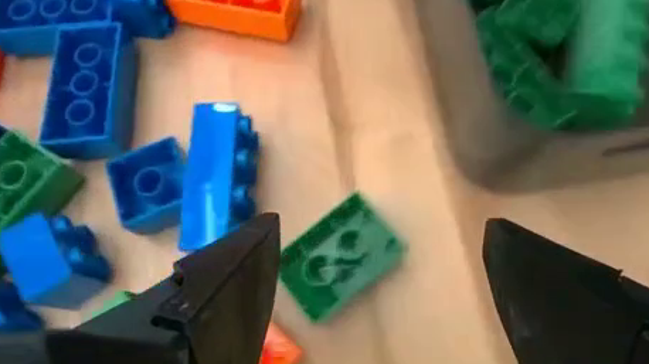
**Question:** The point at x=485, y=177 is how far from the camera?
**Answer:** The range from the camera to the point at x=485, y=177 is 0.202 metres.

**Question:** How much farther off is the point at x=30, y=296 than the point at x=559, y=152?
**Answer:** The point at x=30, y=296 is farther from the camera than the point at x=559, y=152 by 0.031 metres.

**Question:** Estimate the real-world distance between the point at x=131, y=146 and the point at x=264, y=302.
**Answer:** distance from the point at x=131, y=146 to the point at x=264, y=302 is roughly 0.169 metres

**Question:** Distance of the point at x=264, y=302 from the lens?
**Answer:** The camera sees the point at x=264, y=302 at a depth of 0.091 metres.

